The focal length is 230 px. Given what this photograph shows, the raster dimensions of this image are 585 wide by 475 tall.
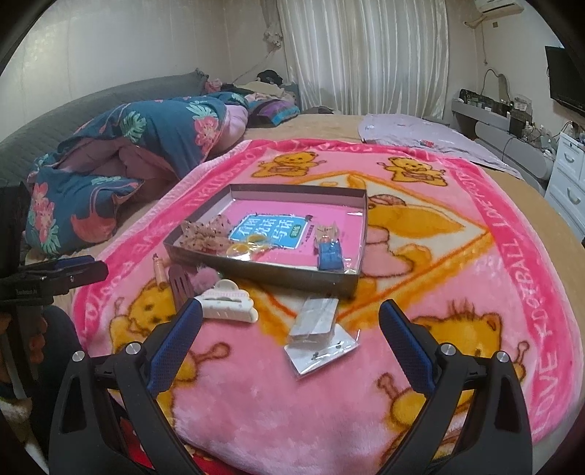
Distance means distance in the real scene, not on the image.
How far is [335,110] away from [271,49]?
3.774 feet

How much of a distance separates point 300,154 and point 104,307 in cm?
68.6

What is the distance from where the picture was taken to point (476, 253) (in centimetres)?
27.8

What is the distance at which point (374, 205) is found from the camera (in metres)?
0.42

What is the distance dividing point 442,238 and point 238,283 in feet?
1.10

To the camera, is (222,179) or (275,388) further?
(222,179)

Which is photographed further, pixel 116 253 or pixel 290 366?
pixel 116 253

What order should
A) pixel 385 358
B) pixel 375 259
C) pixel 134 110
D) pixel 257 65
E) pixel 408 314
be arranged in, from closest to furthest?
pixel 385 358 < pixel 408 314 < pixel 375 259 < pixel 134 110 < pixel 257 65

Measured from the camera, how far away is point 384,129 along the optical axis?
3.188 ft

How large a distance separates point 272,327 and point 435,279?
221 mm

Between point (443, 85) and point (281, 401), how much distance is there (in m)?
3.16

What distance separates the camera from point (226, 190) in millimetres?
480

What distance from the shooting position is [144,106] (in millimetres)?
469

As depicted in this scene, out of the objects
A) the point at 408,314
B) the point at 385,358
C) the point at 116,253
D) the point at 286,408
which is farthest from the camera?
the point at 116,253

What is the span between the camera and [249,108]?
1203 millimetres

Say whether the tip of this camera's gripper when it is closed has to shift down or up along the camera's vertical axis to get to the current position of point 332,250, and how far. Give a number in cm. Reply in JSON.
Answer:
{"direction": "up", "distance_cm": 2.3}

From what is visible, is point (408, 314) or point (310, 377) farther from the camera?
point (408, 314)

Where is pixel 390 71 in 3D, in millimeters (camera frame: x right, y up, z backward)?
(1170, 1966, -1855)

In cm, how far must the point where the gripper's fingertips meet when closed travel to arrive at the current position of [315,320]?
9.0

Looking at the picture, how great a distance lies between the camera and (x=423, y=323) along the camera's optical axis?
0.21m

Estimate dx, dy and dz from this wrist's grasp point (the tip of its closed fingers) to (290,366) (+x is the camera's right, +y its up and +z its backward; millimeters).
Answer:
(-1, -85, -62)

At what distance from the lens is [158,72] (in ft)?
4.26

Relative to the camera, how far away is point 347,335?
0.21 meters

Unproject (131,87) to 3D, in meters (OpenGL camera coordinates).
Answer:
(-1.174, 1.135, -1.047)

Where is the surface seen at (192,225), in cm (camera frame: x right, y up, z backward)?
(-16.2, 2.4, -34.8)

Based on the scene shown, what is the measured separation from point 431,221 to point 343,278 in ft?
0.82

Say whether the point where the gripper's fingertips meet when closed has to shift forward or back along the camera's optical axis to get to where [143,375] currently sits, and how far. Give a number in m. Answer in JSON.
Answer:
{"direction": "back", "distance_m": 0.073}
